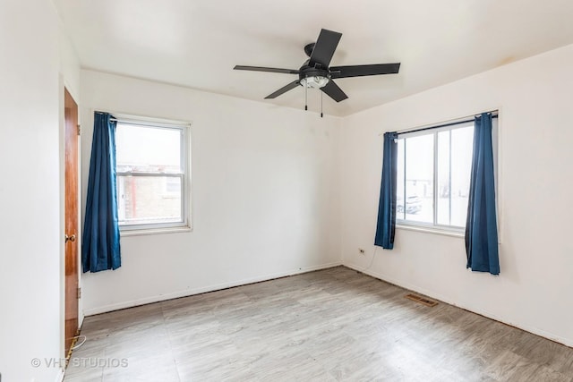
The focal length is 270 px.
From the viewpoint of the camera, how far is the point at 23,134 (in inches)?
52.4

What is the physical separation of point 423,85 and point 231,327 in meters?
3.56

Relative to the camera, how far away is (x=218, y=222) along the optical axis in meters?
3.71

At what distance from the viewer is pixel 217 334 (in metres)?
2.61

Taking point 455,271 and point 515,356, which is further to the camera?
point 455,271

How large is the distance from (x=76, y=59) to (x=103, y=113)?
0.54 meters

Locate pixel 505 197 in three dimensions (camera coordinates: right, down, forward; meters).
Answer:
(2.27, 0.07, 2.81)

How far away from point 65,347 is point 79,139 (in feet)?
6.22

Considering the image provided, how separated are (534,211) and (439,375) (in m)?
1.82

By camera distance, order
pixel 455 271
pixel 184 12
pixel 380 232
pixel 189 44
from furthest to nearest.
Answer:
pixel 380 232
pixel 455 271
pixel 189 44
pixel 184 12

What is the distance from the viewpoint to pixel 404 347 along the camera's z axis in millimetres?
2404

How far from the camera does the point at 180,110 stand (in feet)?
11.2

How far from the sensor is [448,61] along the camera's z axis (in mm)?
2752

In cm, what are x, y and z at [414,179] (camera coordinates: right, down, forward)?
(181, -17, 385)

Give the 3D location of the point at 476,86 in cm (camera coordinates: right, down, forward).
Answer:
(212, -117, 302)

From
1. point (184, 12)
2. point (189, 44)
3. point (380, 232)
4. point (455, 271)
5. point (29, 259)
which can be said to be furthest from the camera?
point (380, 232)

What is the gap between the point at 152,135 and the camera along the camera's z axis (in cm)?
338

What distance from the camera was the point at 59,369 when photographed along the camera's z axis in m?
1.92

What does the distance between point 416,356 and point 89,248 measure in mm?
3331

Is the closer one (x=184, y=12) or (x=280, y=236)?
(x=184, y=12)

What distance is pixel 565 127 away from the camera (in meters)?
2.44

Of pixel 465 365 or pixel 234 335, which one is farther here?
pixel 234 335

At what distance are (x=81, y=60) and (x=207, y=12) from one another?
1.62 metres
